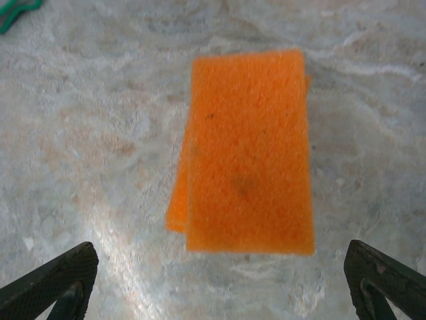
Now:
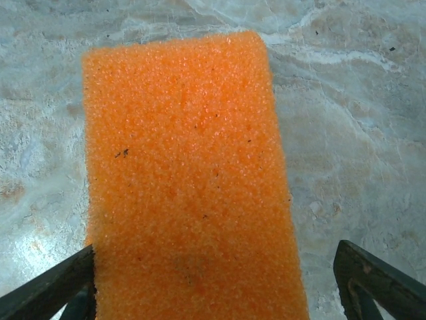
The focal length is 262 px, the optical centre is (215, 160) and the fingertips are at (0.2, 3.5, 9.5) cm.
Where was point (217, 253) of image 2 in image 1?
[260, 178]
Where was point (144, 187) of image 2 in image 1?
[220, 136]
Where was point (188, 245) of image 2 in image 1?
[242, 172]
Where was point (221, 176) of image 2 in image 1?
[267, 134]
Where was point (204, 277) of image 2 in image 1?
[250, 191]
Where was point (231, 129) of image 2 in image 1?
[276, 107]
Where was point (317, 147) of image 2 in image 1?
[347, 137]
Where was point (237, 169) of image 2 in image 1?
[277, 130]
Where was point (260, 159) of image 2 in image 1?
[292, 126]
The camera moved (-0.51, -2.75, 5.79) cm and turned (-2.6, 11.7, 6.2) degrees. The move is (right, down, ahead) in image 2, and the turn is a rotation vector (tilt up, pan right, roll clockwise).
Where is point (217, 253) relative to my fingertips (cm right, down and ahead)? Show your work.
In image 1: (260, 178)
Lens distortion: small
Corrected for the turn = (260, 178) rotated by (2.6, -11.7, -6.2) degrees = (207, 164)
Disparity in y = 164 - 253 = -89 px
Pixels from centre = 164 - 160 = 4 px
Depth = (focal length * move down - pixels from centre * move ahead) / disparity = (262 * (-2.75) - 4 * 5.79) / (-89) = (-720.5 - 23.16) / (-89) = -743.66 / (-89) = 8.4 cm
Right of the camera = (x - centre x) * depth / focal length = (217 - 215) * 8.4 / 262 = 0.1 cm
Down from the camera = (y - centre y) * depth / focal length = (253 - 160) * 8.4 / 262 = 3.0 cm
From the fingertips = (right, down, depth) - fingertips = (0.1, 3.0, 8.4) - (0.2, 3.5, 9.5) = (-0.1, -0.5, -1.1) cm
Between the fingers? yes
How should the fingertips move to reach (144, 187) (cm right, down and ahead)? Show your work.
In image 1: (220, 136)
Lens distortion: small
Corrected for the turn = (220, 136) rotated by (2.6, -11.7, -6.2) degrees = (163, 126)
Disparity in y = 126 - 187 = -61 px
Pixels from centre = 126 - 160 = -34 px
Depth = (focal length * move down - pixels from centre * move ahead) / disparity = (262 * (-2.75) - (-34) * 5.79) / (-61) = (-720.5 - (-196.86)) / (-61) = -523.64 / (-61) = 8.6 cm
Right of the camera = (x - centre x) * depth / focal length = (144 - 215) * 8.6 / 262 = -2.3 cm
Down from the camera = (y - centre y) * depth / focal length = (187 - 160) * 8.6 / 262 = 0.9 cm
From the fingertips = (right, down, depth) - fingertips = (-2.3, 0.9, 8.6) - (0.2, 3.5, 9.5) = (-2.5, -2.6, -0.9) cm
Between the fingers? no
